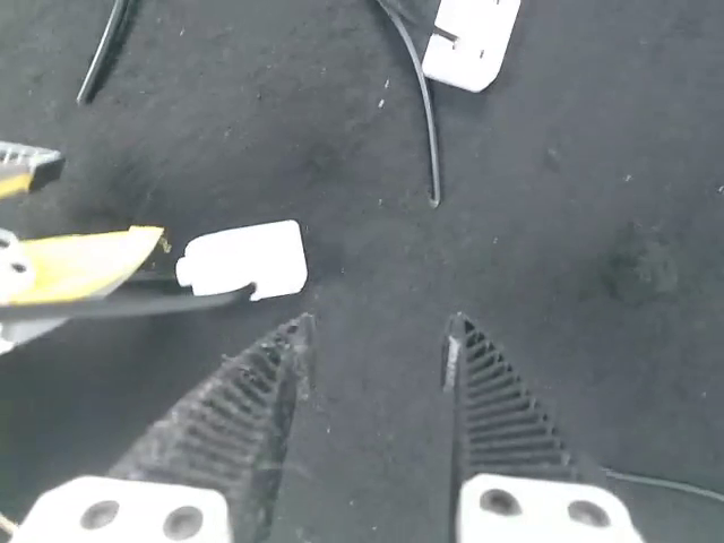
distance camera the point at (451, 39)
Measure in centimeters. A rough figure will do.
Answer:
Around 21 cm
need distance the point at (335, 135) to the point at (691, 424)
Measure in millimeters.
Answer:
Around 236 mm
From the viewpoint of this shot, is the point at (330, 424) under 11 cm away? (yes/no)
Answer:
No
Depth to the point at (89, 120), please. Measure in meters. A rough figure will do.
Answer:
Around 0.23 m
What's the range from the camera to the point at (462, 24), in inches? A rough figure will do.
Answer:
Around 8 in
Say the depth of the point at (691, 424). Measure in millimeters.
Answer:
Around 269 mm
